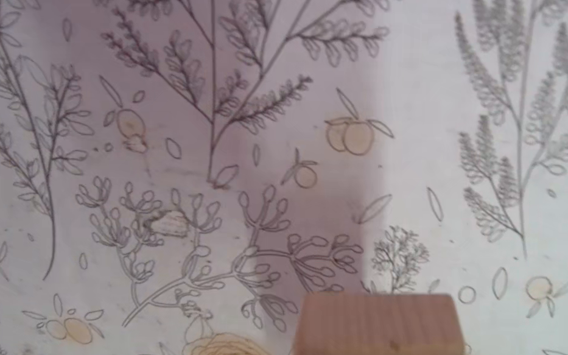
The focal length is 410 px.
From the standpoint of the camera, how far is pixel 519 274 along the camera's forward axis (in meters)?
0.117

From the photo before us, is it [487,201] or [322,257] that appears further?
[322,257]

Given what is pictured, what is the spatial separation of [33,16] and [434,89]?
11.4 cm

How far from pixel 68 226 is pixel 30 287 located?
0.124ft

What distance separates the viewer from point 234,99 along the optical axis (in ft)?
0.414

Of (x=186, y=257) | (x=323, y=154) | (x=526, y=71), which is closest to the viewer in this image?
(x=526, y=71)

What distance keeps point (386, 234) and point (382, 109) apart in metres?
0.037

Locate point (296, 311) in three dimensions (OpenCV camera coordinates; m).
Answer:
(0.005, 0.046, 0.150)

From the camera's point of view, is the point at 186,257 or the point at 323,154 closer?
the point at 323,154

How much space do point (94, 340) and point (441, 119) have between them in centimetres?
16.4

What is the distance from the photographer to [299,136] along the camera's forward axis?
124 mm

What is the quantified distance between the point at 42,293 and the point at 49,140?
0.065 meters

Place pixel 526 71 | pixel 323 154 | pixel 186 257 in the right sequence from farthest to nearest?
pixel 186 257 > pixel 323 154 > pixel 526 71

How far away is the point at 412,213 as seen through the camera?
0.399 feet

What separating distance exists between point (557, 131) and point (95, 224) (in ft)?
0.503

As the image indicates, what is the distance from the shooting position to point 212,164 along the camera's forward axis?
0.449 feet

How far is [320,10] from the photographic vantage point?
0.358 feet

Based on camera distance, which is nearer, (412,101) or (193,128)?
(412,101)

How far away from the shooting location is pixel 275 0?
11.2 centimetres

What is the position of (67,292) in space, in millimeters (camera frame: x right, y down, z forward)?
(-81, 43, 180)

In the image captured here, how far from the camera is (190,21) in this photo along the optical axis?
122 mm

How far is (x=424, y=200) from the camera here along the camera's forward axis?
0.119m

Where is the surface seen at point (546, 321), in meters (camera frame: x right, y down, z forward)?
(0.088, 0.045, 0.120)
